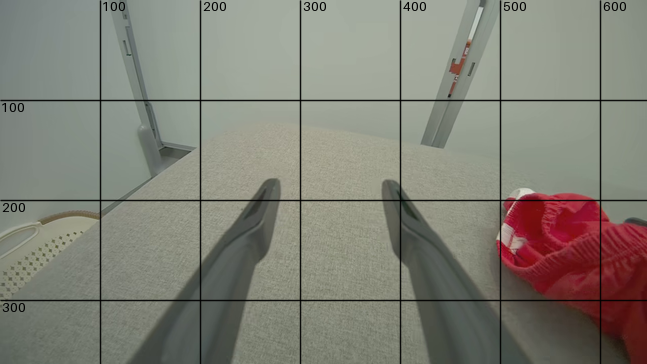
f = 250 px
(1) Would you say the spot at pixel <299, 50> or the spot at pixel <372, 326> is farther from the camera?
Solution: In this photo, of the spot at pixel <299, 50> and the spot at pixel <372, 326>, the more distant one is the spot at pixel <299, 50>.
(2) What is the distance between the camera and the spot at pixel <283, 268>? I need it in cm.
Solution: Seen from the camera, the spot at pixel <283, 268> lies at a depth of 22 cm.
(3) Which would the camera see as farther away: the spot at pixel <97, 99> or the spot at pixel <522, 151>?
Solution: Of the spot at pixel <97, 99> and the spot at pixel <522, 151>, the more distant from the viewpoint is the spot at pixel <522, 151>.
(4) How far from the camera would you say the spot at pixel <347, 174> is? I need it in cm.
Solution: Relative to the camera, the spot at pixel <347, 174> sits at a depth of 34 cm.
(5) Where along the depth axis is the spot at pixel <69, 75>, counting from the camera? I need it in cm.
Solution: Judging by eye, the spot at pixel <69, 75> is 48 cm from the camera.
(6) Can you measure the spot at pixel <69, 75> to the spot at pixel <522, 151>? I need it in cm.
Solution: The spot at pixel <69, 75> and the spot at pixel <522, 151> are 116 cm apart.
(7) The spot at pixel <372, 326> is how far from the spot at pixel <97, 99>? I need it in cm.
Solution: The real-world distance between the spot at pixel <97, 99> and the spot at pixel <372, 326> is approximately 72 cm.
